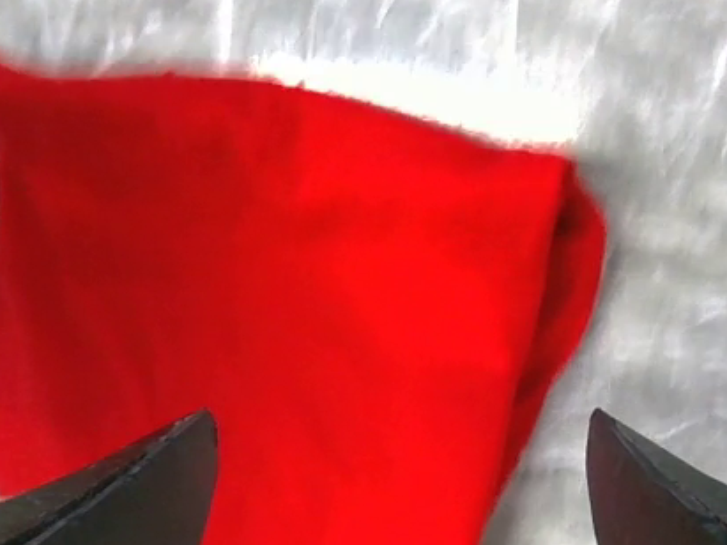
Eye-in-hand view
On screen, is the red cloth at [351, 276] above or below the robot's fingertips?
above

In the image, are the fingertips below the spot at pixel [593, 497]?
no

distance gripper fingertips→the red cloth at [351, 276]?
10.4 cm

